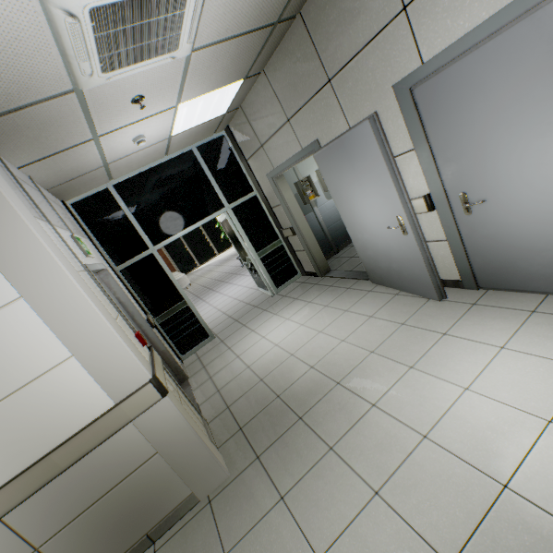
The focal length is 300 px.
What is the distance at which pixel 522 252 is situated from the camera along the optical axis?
253cm

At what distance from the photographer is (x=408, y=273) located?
11.3 ft

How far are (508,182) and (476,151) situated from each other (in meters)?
0.35

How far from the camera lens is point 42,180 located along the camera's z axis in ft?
11.7

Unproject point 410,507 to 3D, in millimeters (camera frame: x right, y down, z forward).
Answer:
(781, 1345, 1675)

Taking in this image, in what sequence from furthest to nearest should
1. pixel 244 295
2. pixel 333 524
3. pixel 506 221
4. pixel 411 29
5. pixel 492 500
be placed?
pixel 244 295
pixel 506 221
pixel 411 29
pixel 333 524
pixel 492 500

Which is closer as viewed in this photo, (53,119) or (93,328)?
(93,328)

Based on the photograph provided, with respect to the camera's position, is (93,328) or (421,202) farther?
(421,202)

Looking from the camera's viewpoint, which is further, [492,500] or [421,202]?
[421,202]

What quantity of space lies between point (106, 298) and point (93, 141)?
1.81 m

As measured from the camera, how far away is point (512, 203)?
7.84 feet

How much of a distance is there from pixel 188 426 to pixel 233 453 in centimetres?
66

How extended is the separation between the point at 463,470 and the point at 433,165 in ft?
8.02

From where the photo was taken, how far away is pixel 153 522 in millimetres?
2342

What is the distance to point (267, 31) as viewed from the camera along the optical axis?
10.1 ft

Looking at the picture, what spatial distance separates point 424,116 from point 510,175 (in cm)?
87

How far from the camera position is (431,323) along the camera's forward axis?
9.83ft

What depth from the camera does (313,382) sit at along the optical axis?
122 inches

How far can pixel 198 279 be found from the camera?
45.7 feet

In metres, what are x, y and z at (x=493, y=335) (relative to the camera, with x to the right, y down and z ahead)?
(1.85, 0.50, 2.47)

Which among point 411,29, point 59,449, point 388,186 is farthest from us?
point 388,186

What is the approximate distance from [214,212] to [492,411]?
5094mm

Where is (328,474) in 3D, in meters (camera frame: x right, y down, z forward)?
(0.38, 1.44, 2.11)
